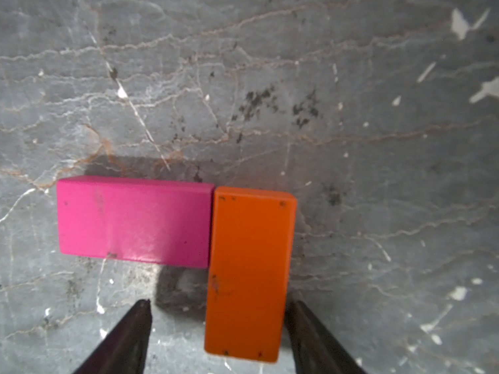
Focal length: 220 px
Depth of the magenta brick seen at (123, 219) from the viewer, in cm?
8.4
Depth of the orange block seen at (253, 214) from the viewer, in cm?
7.8
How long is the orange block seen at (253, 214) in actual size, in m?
0.061
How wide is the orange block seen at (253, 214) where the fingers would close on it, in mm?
29
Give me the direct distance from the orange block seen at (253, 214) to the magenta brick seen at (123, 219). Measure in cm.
4.8
